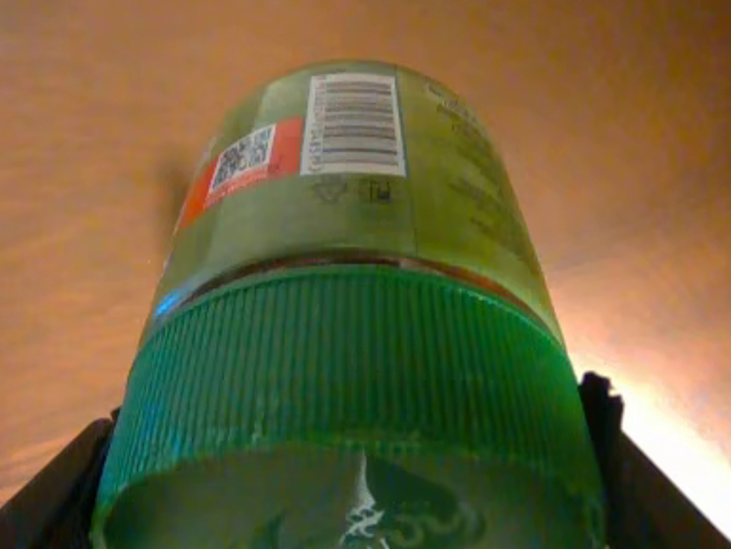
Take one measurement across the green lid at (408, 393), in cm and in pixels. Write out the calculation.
True size ≈ 5.7 cm
Edges: (113, 434), (572, 371)
Size in the image = √((572 - 113)² + (434 - 371)²) = 463 px
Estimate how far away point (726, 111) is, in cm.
39.1
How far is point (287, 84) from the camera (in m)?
0.109
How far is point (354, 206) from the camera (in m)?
0.080
